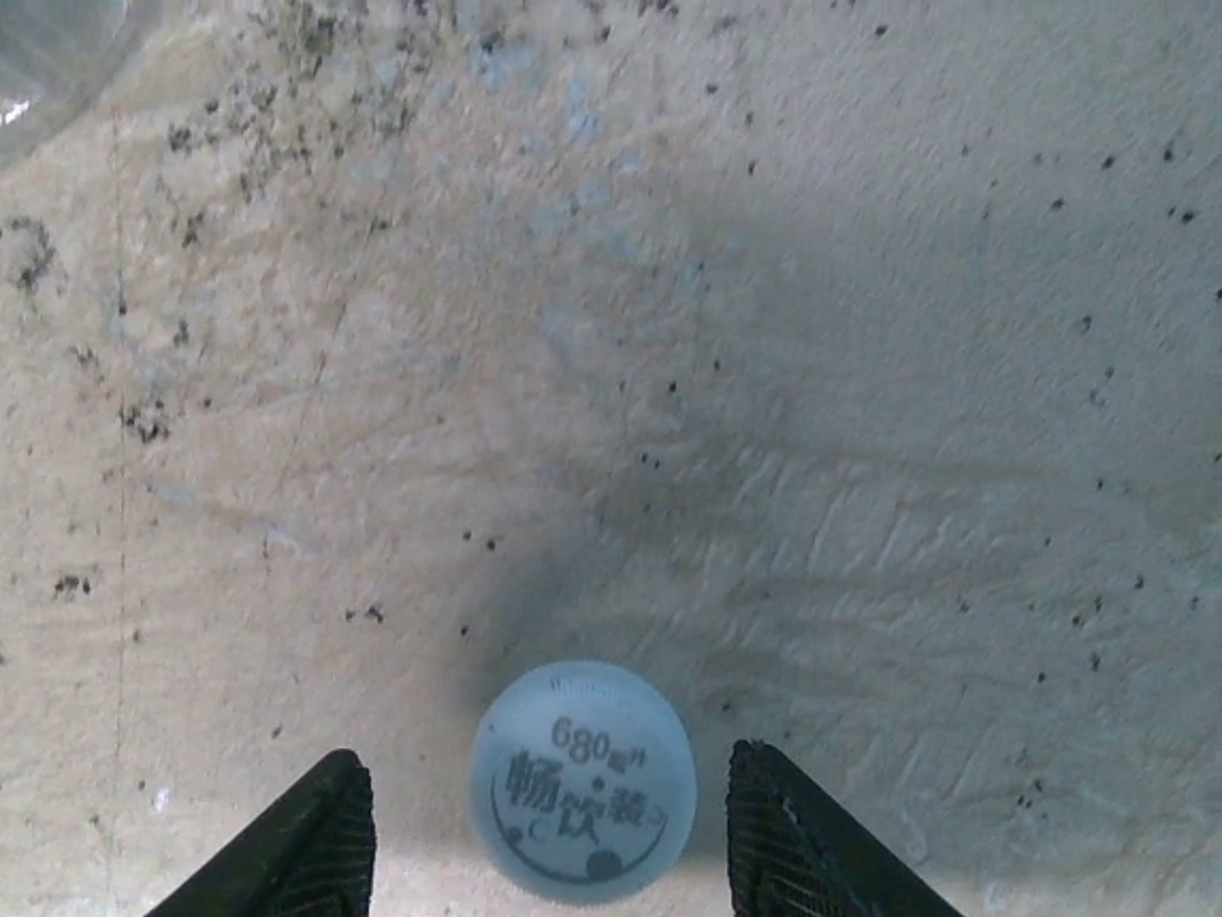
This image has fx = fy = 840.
Input: Range to the white cap at (585,768) (centimetres)? Digits only.
Output: 10.4
Input: What gripper opening do I need for the white cap at (585,768) (centimetres)? Digits only.
Output: 2.8
